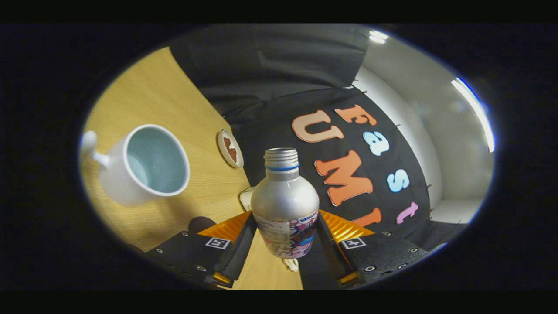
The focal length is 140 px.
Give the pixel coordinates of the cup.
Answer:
(151, 164)

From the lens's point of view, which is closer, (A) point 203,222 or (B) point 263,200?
(B) point 263,200

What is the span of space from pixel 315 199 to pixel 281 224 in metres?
0.038

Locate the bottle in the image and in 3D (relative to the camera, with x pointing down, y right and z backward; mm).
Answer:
[285, 205], at (37, 2, -106)

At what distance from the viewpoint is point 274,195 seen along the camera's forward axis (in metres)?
0.110

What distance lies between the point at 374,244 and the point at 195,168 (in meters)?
0.334

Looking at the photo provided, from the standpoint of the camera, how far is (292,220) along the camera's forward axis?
106mm

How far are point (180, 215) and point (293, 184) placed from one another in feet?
0.631

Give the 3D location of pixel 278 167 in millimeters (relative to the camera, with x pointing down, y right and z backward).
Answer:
(4, -4, -111)

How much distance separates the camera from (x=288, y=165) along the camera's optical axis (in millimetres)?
111

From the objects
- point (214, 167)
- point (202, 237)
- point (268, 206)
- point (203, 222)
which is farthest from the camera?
point (214, 167)

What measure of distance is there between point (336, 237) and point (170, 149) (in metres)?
0.174

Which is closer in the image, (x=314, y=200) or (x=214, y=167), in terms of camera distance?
(x=314, y=200)

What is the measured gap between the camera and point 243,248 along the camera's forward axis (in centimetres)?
8.7

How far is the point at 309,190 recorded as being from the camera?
11.9cm

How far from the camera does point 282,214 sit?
10.5cm

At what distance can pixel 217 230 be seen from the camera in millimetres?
96

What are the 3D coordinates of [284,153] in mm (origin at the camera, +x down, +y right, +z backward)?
(-8, 1, -110)

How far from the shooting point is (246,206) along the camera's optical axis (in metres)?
0.455

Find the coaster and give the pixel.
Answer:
[230, 148]
